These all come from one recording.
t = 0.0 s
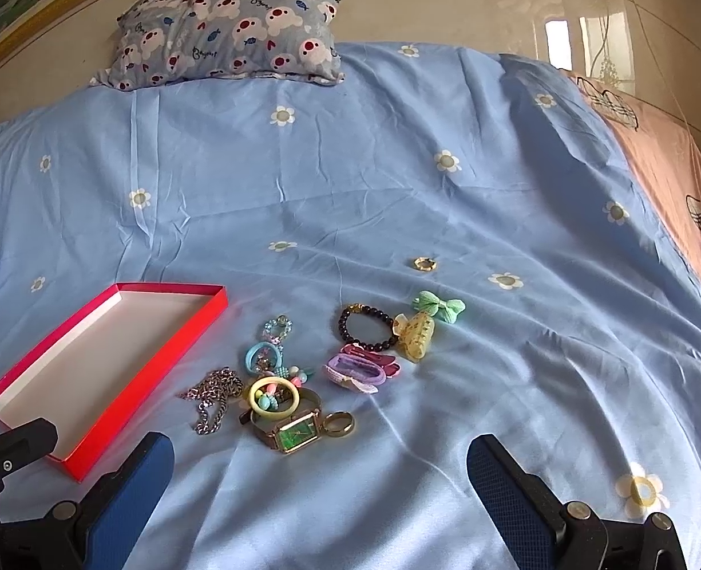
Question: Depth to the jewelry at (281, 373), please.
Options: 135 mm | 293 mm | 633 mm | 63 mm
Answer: 293 mm

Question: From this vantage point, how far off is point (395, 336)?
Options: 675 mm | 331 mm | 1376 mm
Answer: 331 mm

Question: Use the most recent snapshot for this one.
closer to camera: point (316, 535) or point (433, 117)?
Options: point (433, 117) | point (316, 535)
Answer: point (316, 535)

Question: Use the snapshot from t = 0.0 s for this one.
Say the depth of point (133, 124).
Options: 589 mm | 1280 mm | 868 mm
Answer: 589 mm

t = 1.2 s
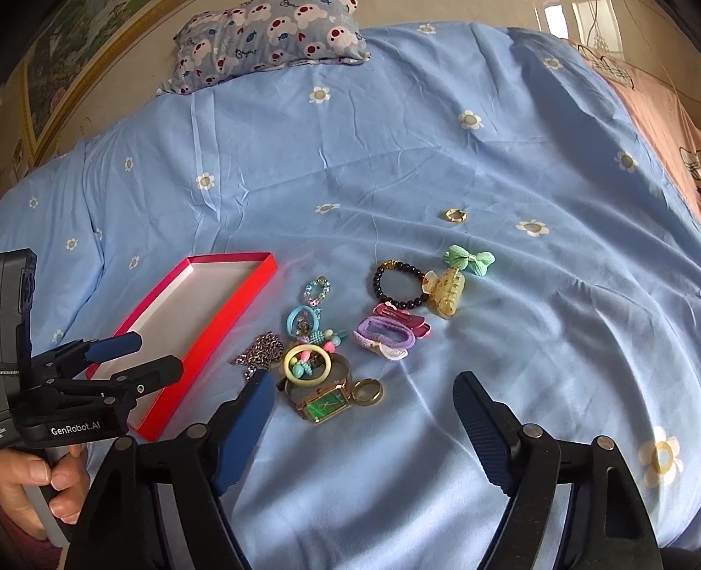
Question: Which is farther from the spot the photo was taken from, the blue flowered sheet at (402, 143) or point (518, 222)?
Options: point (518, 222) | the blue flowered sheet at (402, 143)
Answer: the blue flowered sheet at (402, 143)

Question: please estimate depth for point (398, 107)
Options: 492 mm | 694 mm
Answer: 492 mm

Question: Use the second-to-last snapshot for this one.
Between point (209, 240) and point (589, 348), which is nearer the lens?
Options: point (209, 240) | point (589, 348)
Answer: point (589, 348)

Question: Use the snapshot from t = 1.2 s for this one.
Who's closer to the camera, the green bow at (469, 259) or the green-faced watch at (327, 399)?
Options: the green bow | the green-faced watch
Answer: the green-faced watch

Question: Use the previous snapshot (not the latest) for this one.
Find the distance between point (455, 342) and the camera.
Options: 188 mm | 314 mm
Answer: 314 mm

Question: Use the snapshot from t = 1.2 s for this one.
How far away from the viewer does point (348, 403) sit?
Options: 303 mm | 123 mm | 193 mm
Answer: 193 mm

